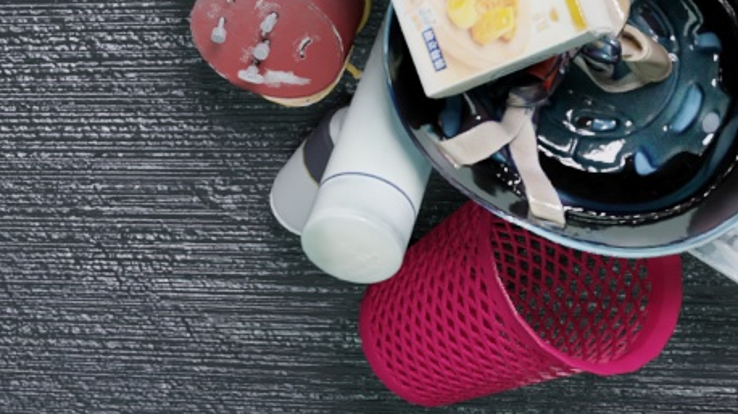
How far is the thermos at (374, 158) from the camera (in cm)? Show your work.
Edge pixels: (384, 33), (310, 260)
Actual size across the line of sight ≈ 16.1 cm
Apparent size = √((384 - 310)² + (260 - 33)²) = 239 px
Focal length ≈ 1480 px
Depth = focal length × actual size / apparent size = 1480 × 16.1 / 239 = 99.7 cm
